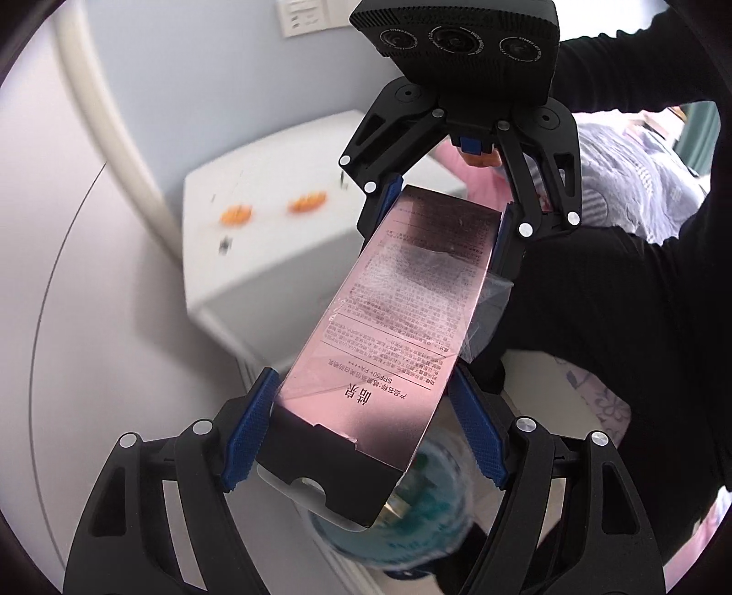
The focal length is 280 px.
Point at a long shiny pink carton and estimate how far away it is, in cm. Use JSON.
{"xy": [369, 375], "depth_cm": 9.7}
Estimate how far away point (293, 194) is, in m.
0.374
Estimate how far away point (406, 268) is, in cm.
11.4
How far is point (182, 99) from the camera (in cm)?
31.4
